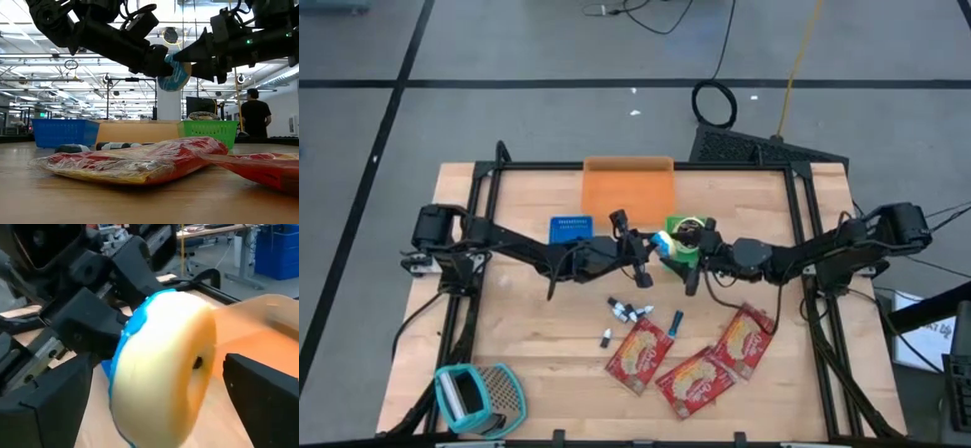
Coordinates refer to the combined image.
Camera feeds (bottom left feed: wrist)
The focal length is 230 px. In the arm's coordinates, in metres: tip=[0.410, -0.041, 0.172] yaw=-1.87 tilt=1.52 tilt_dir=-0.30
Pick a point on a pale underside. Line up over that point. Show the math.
Pale underside: pixel (165, 363)
Where the gripper would land: (156, 360)
Error right in the image ≈ 0.002 m
Error up in the image ≈ -0.024 m
Image right, in the arm's axes = (cos(yaw), sin(yaw)) = (cos(-1.87), sin(-1.87)) = (-0.295, -0.956)
Image up, in the arm's axes = (-sin(yaw), cos(yaw)) = (0.956, -0.295)
Move = error right * image right + error up * image up = 0.002 * (-0.295, -0.956) + (-0.024) * (0.956, -0.295) = (-0.024, 0.005) m
Target = tip + move = (0.410, -0.041) + (-0.024, 0.005) = (0.386, -0.036) m
Distance to move = sqrt((-0.024)^2 + 0.005^2) = 0.025 m
Already lined up (within 0.02 m)? 0.025 >= 0.02, so no
